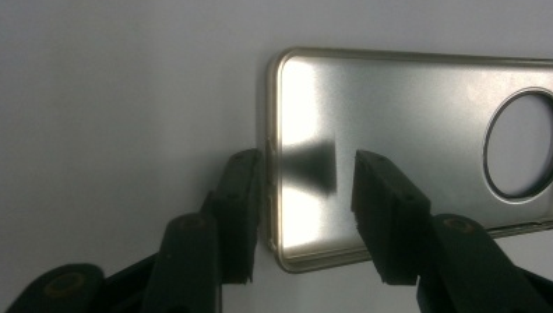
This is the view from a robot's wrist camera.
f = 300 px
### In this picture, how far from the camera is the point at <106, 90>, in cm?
9.2

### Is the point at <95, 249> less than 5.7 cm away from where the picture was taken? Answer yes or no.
No

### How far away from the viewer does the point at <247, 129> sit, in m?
0.107

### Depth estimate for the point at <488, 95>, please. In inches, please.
5.4

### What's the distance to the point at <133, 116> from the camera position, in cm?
9.5

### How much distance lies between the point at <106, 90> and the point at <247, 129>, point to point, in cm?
4.5

